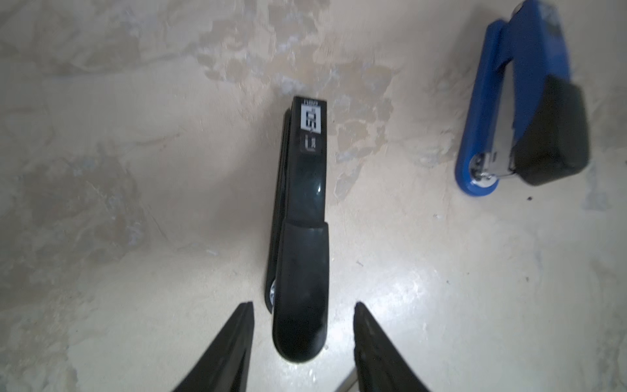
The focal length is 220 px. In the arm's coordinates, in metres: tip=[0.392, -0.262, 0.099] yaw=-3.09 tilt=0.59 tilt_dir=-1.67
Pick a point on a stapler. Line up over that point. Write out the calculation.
Stapler: at (538, 147)
Going straight down, the gripper lands at: (297, 307)
Gap right in the image ≈ 0.155 m
Gap up in the image ≈ 0.078 m
Image right, in the arm's axes = (cos(yaw), sin(yaw)) = (cos(-3.09), sin(-3.09)) = (-0.999, -0.052)
Image up, in the arm's axes = (-sin(yaw), cos(yaw)) = (0.052, -0.999)
Move = gap right × image right + gap up × image up = 0.155 × (-0.999, -0.052) + 0.078 × (0.052, -0.999) = (-0.151, -0.086) m
Goal = tip + move = (0.392, -0.262) + (-0.151, -0.086) = (0.241, -0.348) m
Length of the move = √((-0.151)² + (-0.086)²) = 0.174 m
Lined up already (within 0.02 m)? 0.174 ≥ 0.02, so no
